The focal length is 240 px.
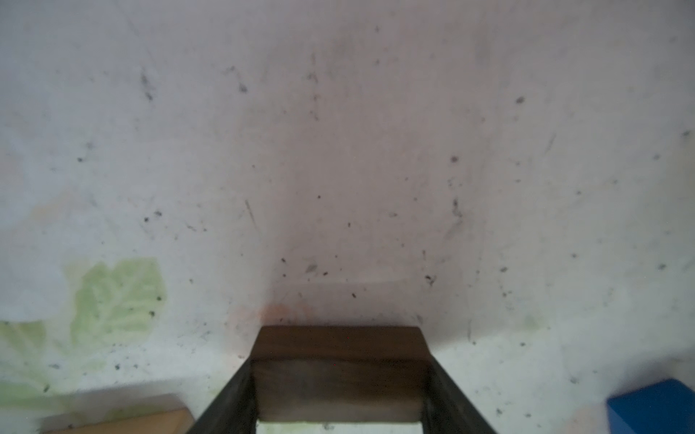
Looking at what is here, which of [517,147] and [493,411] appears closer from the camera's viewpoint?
[517,147]

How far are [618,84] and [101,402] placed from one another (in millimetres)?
222

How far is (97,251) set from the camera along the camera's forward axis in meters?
0.086

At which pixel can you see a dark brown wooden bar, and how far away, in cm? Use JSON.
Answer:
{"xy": [341, 342], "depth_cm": 8.3}

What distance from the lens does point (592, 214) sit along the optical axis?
0.083 meters

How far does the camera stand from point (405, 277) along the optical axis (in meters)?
0.090

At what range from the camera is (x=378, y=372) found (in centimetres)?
7.8

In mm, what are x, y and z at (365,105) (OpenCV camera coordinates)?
(7, -34, 71)

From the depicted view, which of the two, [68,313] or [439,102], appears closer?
[439,102]

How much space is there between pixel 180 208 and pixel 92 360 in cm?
7.9

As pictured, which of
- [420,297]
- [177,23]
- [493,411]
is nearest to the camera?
[177,23]

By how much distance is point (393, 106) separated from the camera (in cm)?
7.2

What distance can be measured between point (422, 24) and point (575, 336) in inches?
4.84

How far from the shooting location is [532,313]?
0.096m

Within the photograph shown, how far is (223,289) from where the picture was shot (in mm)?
91

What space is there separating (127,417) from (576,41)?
213mm

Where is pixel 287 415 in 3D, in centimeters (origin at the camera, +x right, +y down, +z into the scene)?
(-1.8, 5.9, 8.3)

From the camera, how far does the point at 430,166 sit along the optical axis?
7.7cm
